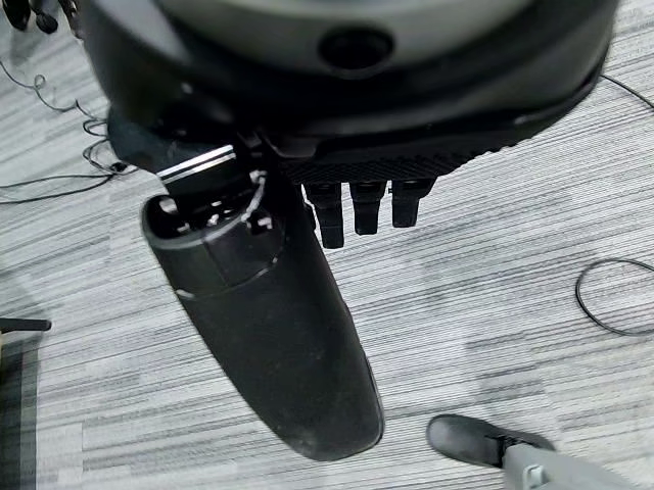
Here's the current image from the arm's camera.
How far does the surface at (22,141) lie from the point of view of this shot? Use inches. No need to be exact. Answer: Approximately 44 in
How far does the surface at (631,98) lie from the point of view of this shot? Use inches. No need to be exact. Answer: Approximately 23 in
How far does the surface at (27,184) lie from the point of view of this shot? Use inches. No need to be exact. Answer: Approximately 41 in
How far does the surface at (571,265) lie from the point of view of this shot? Use inches. No need to be exact. Answer: Approximately 22 in
